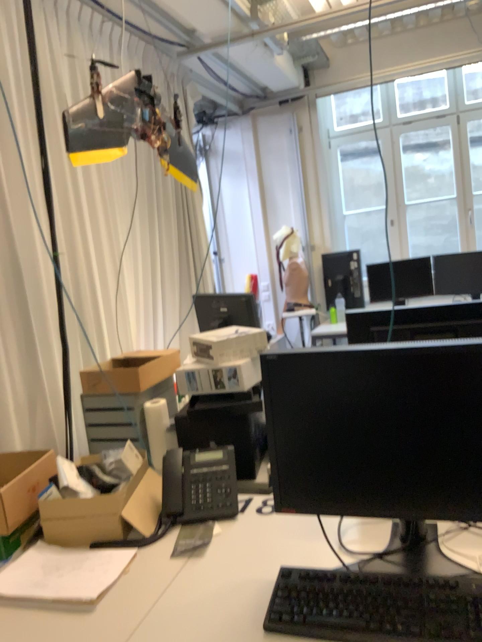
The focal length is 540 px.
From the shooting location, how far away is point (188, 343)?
2.00m

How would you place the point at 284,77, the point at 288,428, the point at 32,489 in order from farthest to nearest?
1. the point at 284,77
2. the point at 32,489
3. the point at 288,428

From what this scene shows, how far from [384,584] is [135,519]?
0.71 m

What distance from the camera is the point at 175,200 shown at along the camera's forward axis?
382cm

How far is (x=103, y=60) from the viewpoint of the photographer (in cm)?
272

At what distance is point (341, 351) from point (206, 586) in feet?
2.00

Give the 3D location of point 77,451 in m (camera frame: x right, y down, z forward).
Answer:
(-0.66, 0.53, 2.16)

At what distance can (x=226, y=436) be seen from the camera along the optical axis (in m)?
1.90

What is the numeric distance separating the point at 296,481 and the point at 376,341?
76cm

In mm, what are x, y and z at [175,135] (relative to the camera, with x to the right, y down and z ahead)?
(-274, -762, 2240)

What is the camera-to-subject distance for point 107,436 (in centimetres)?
217

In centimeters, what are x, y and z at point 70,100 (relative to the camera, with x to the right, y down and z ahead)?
(-77, -99, 243)

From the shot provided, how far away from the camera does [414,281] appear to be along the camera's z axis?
485 cm

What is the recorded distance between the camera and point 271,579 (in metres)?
1.21

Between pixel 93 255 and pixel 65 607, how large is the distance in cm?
189

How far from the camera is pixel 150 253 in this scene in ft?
11.4

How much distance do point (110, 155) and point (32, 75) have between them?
838mm

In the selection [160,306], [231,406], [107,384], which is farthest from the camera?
[160,306]

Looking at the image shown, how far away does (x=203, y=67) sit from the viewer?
4.14 meters

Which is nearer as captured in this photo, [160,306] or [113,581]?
[113,581]

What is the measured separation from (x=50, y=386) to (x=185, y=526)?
1104 mm

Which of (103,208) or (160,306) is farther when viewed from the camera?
(160,306)
